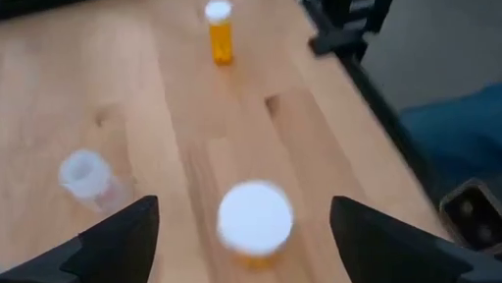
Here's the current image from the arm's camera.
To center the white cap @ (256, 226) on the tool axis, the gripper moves 1.4 cm right and 4.3 cm down.
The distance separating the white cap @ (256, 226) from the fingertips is 7.7 cm.
